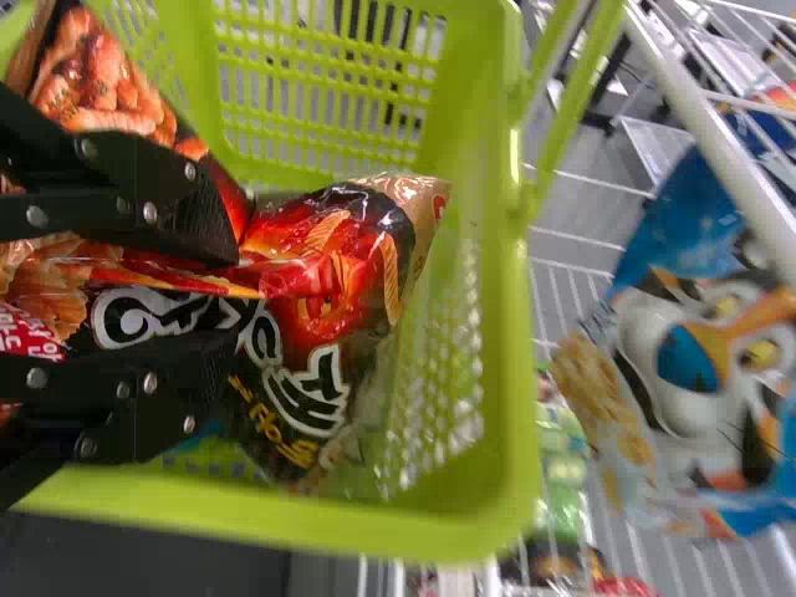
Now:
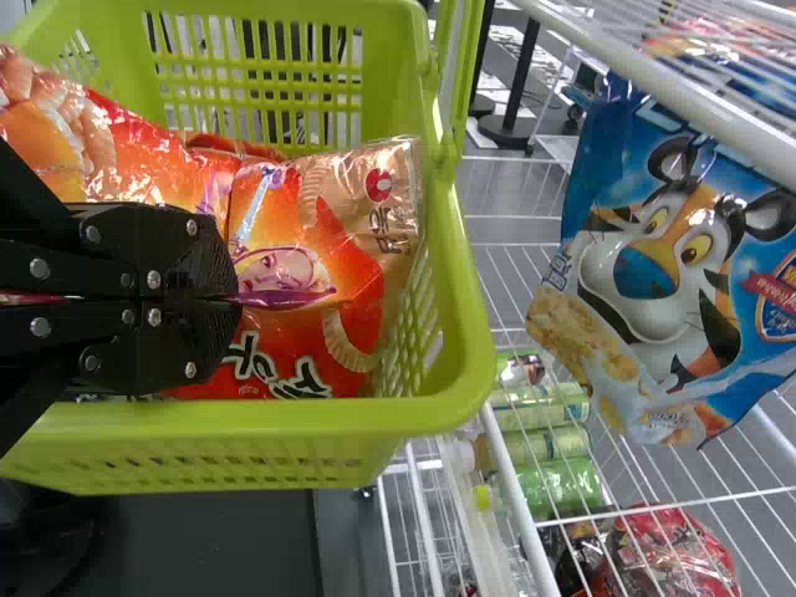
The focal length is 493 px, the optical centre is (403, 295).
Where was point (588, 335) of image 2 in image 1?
[611, 402]
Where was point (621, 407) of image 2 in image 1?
[623, 488]
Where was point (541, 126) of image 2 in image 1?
[631, 107]
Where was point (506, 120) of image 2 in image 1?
[595, 92]
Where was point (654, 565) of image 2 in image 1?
out of view
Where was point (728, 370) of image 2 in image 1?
[750, 493]
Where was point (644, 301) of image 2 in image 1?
[681, 391]
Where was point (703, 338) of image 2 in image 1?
[734, 455]
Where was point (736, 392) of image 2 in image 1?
[754, 514]
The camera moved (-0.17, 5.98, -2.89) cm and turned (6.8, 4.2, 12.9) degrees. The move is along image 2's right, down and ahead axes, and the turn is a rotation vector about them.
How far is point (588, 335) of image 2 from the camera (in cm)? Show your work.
In image 1: (611, 402)
Lens distortion: small
With the camera's turn undone = (611, 402) rotated by (-6.8, -4.2, -12.9) degrees = (600, 415)
Parallax in y = 415 - 335 = 80 px
Pixels from centre = 415 - 295 = 120 px
Depth = (focal length * move down - pixels from centre * move ahead) / parallax = (493 * 5.98 - 120 * (-2.89)) / 80 = (2948.14 - (-346.8)) / 80 = 3294.94 / 80 = 41.2 cm
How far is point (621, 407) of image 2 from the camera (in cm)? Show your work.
In image 1: (623, 488)
Lens distortion: small
With the camera's turn undone = (623, 488) rotated by (-6.8, -4.2, -12.9) degrees = (635, 499)
Parallax in y = 499 - 407 = 92 px
Pixels from centre = 499 - 295 = 204 px
Depth = (focal length * move down - pixels from centre * move ahead) / parallax = (493 * 5.98 - 204 * (-2.89)) / 92 = (2948.14 - (-589.56)) / 92 = 3537.7 / 92 = 38.5 cm
